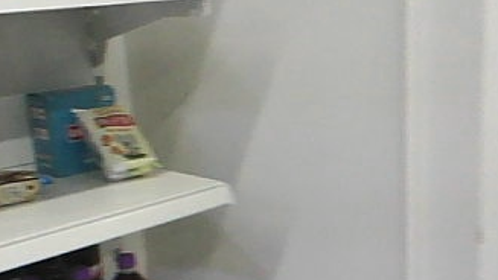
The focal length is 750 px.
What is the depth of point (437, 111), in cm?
106.7
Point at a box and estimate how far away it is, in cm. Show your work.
Location: (61, 151)
Edge pixels: (69, 88), (80, 172)
Size in the image = sqrt((80 - 69)^2 + (172 - 88)^2) = 85 px
Real size ≈ 14.4 cm
Depth = focal length * real size / size in the image = 750 * 14.4 / 85 = 127.1 cm
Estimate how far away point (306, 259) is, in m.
1.330
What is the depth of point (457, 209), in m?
1.082
